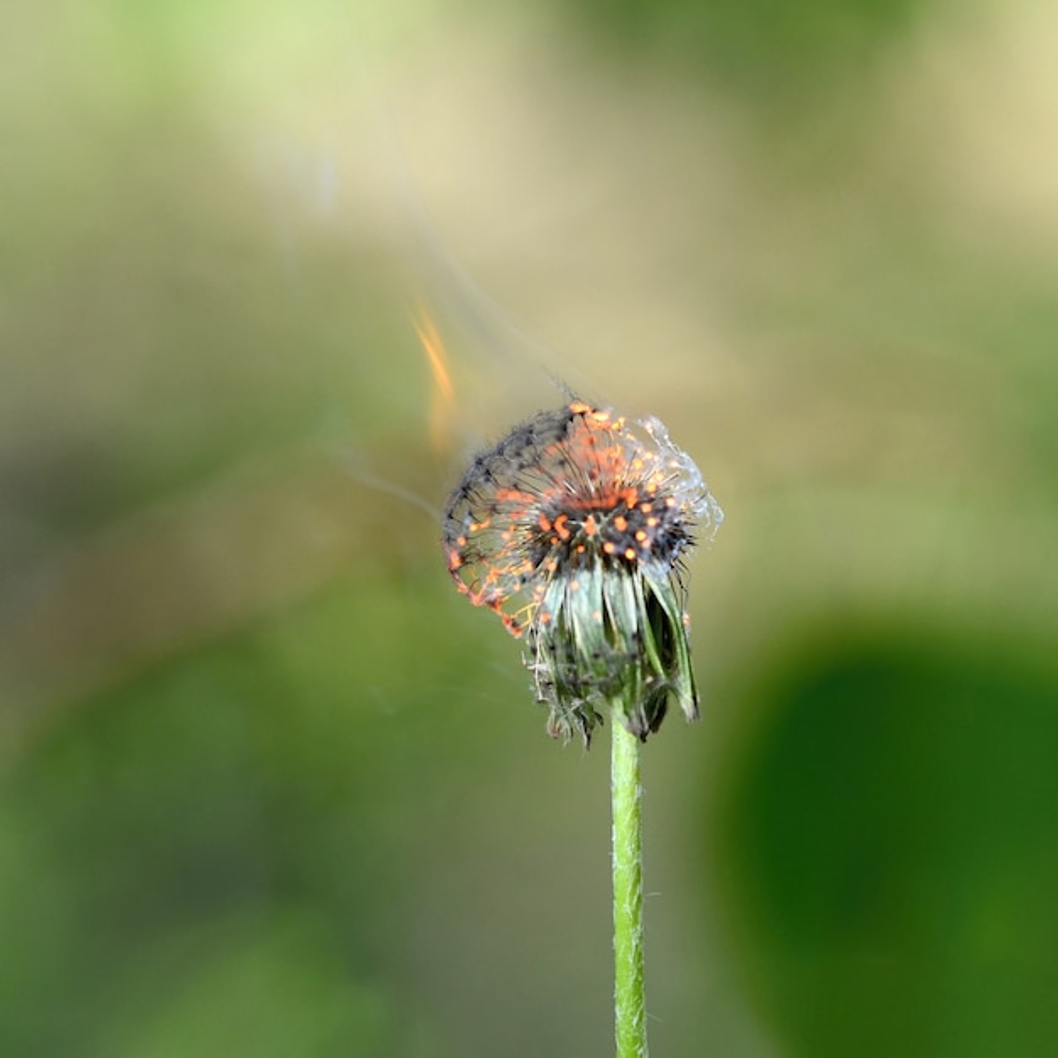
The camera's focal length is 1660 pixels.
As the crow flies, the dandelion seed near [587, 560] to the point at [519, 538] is 11mm.
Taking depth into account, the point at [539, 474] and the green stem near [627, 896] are 44mm apart.
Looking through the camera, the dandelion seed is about 155mm away.
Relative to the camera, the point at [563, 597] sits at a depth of 154mm.
